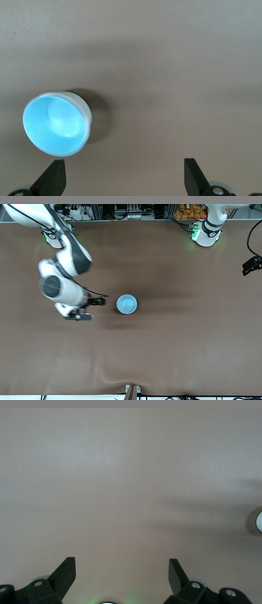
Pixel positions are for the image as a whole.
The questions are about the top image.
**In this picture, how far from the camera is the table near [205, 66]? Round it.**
Looks like 34 centimeters.

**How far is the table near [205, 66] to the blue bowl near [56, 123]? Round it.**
I get 30 centimeters.

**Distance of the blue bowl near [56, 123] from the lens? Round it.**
The depth is 41 centimeters.

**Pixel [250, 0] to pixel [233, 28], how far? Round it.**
About 5 centimeters apart.

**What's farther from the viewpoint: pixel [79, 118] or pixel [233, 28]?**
That's pixel [79, 118].

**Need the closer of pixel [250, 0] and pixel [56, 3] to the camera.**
Going with pixel [250, 0].

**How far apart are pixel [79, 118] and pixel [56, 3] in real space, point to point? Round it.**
21 centimeters or so.

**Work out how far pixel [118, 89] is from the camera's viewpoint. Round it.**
Somewhere near 39 centimeters.

